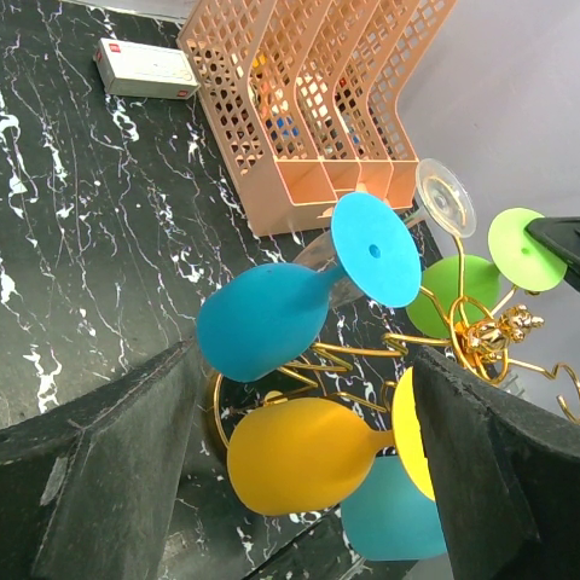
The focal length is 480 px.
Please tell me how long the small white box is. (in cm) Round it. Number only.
12
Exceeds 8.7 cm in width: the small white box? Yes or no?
no
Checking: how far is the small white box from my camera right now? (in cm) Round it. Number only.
57
